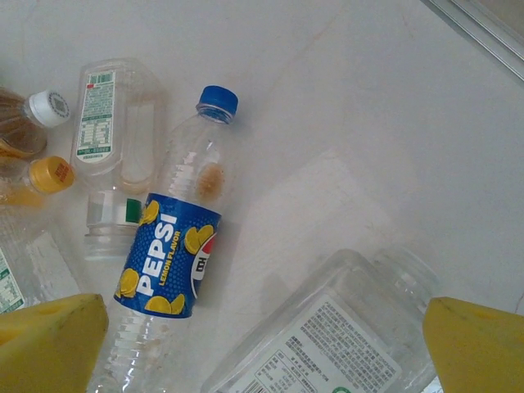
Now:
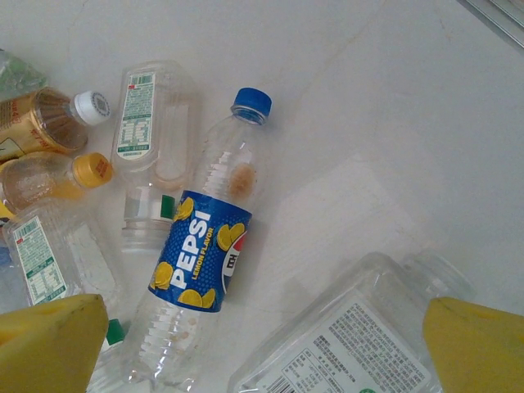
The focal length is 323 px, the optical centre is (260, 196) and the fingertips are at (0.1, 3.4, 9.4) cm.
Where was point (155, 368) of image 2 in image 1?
[122, 381]
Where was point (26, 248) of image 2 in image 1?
out of view
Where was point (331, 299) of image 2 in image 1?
[302, 298]
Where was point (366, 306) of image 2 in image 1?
[337, 304]
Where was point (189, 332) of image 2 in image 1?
[160, 339]
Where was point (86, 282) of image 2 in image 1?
[46, 294]
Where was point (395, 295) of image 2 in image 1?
[365, 292]
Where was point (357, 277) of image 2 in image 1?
[328, 275]
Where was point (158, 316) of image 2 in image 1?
[124, 326]
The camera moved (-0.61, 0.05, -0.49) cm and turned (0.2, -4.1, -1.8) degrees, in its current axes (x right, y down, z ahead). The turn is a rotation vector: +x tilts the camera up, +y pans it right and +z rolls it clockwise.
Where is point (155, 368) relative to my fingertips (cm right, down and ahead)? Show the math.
Match in image 1: (122, 381)
Lens distortion: small
Corrected for the turn = (122, 381) rotated by (-0.2, 4.1, 1.8) degrees = (143, 373)
Disparity in x = 143 - 155 = -12 px
Pixels from centre = 143 - 260 = -117 px
Depth = (focal length * move right - pixels from centre * move ahead) / disparity = (323 * (-0.61) - (-117) * (-0.49)) / (-12) = (-197.03 - 57.33) / (-12) = -254.36 / (-12) = 21.2 cm
Right of the camera ≈ -7.0 cm
Down from the camera ≈ 11.4 cm
From the fingertips = (right, down, depth) - fingertips = (-7.0, 11.4, 21.2) - (0.1, 3.4, 9.4) = (-7.1, 8.0, 11.8) cm
Would the fingertips close on that exact spot? no
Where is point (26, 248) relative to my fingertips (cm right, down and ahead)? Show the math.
Match in image 1: out of view, so can't triangulate
Depth by eye ≈ 25.6 cm
Right of the camera ≈ -18.8 cm
Down from the camera ≈ 4.2 cm
From the fingertips = (right, down, depth) - fingertips = (-18.8, 4.2, 25.6) - (0.1, 3.4, 9.4) = (-18.9, 0.8, 16.2) cm
Would the fingertips close on that exact spot? no
